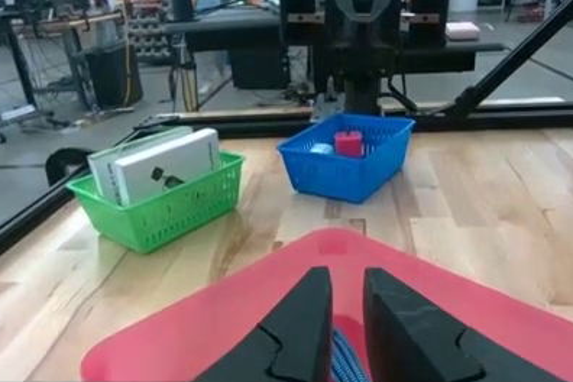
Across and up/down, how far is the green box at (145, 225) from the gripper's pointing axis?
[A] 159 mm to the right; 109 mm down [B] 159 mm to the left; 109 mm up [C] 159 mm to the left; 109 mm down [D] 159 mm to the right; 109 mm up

[C]

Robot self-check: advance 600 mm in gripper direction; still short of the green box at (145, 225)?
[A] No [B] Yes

[A]

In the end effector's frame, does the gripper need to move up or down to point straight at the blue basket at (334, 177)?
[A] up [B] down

[B]

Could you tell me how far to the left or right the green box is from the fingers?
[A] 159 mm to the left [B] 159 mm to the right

[A]

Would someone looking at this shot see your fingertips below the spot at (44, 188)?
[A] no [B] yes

[B]

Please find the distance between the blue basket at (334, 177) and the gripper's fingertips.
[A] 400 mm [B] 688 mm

[A]

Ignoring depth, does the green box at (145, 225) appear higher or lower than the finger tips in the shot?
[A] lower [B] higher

[B]

